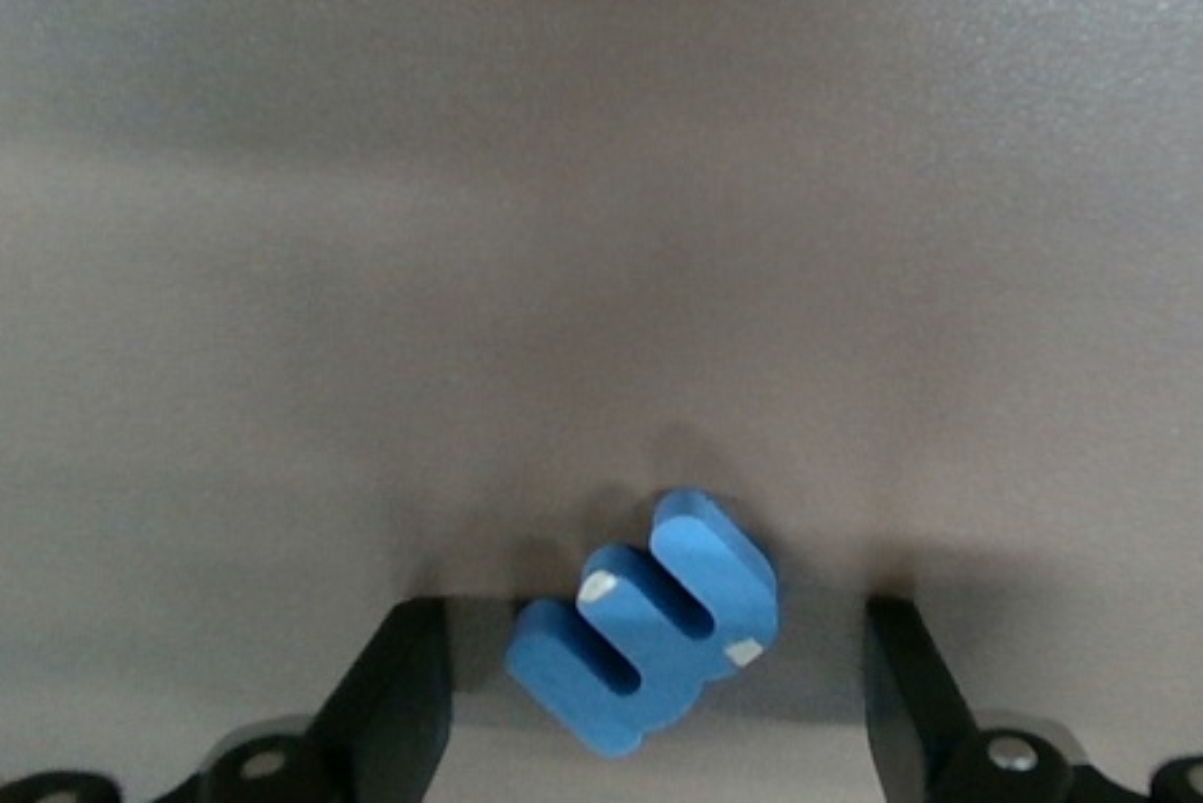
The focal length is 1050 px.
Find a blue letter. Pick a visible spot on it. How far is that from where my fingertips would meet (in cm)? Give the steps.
Where the fingertips would meet: at (653, 647), depth ≈ 16.4 cm
Blue letter: at (644, 617), depth ≈ 14.1 cm
Forward = object depth − fingertip depth = 14.1 − 16.4 = -2.3 cm
Right of the fingertips ≈ 0.0 cm
Down from the fingertips ≈ -1.2 cm
Straight-line distance = √(forward² + right² + down²) = √((-2.3)² + 0.0² + (-1.2)²) = 2.6 cm
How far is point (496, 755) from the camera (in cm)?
15.6
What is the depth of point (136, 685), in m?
0.154
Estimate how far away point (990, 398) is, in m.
0.138
